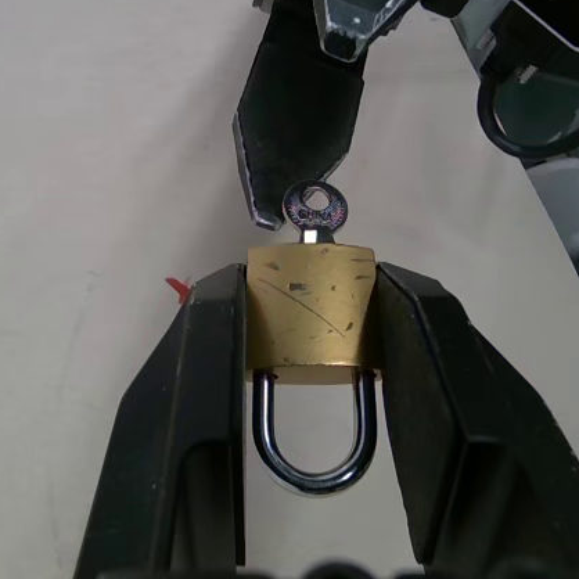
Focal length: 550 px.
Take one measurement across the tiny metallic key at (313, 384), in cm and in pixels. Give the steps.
Real size ≈ 6.0 cm
Edge pixels: (310, 182), (315, 495)
Size in pixels = √((315 − 310)² + (495 − 182)²) = 313 px
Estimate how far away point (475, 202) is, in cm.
24.6
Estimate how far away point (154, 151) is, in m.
0.251
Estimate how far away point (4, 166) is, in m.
0.241
